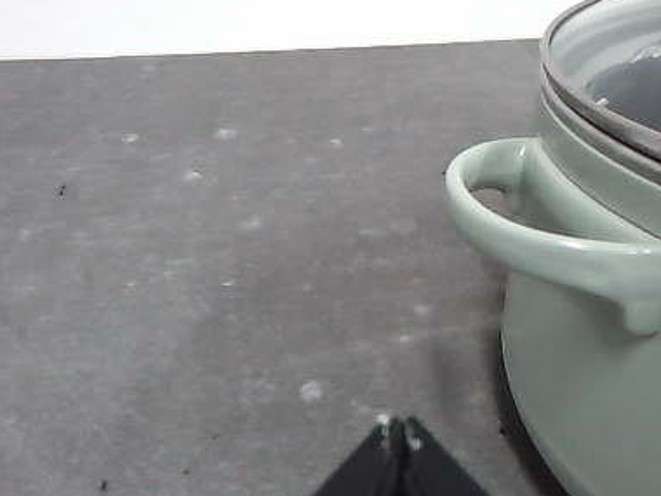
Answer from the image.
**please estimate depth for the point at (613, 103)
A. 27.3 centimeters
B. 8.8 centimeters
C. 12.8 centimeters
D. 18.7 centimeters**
A

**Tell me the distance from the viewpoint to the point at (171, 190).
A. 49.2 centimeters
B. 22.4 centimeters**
A

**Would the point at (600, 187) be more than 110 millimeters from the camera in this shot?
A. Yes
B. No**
A

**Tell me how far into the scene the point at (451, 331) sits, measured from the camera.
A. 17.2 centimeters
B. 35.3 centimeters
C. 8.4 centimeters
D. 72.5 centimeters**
B

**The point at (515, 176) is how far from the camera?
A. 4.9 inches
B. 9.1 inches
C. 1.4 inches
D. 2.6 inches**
B

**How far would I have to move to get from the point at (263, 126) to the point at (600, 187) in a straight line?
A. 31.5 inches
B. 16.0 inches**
B

